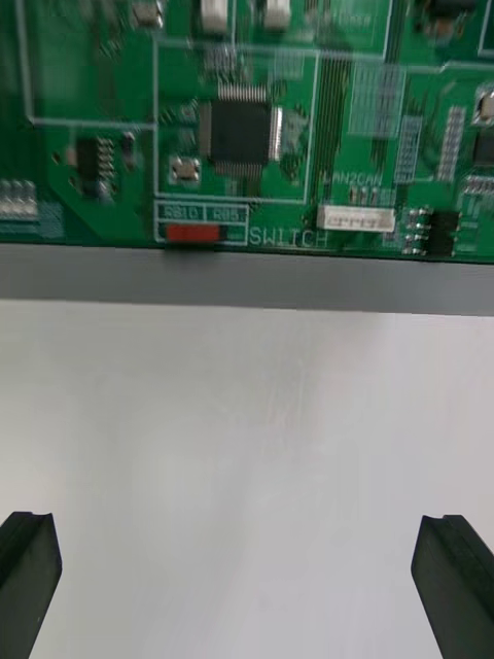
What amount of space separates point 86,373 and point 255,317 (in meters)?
0.096

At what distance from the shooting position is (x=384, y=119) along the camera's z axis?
0.069 m

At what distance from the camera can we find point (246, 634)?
0.857 feet

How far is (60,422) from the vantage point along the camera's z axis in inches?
8.85

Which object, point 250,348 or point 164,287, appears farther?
point 250,348

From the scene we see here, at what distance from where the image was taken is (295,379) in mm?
224

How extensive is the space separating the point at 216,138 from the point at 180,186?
10 millimetres

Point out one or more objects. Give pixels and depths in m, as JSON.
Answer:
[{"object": "board", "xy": [248, 125], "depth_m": 0.067}]

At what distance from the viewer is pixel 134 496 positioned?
0.235 meters

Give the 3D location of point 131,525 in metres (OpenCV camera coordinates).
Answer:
(-0.065, 0.116, 0.238)

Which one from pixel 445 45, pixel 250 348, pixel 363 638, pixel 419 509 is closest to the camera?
pixel 445 45

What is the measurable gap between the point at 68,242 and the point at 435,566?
104 mm

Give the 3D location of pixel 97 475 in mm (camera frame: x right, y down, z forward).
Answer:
(-83, 83, 231)

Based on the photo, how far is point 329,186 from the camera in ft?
0.235

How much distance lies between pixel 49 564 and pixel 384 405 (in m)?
0.187

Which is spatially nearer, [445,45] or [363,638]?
[445,45]

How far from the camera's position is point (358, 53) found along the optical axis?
0.215 feet

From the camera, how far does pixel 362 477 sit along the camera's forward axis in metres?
0.241
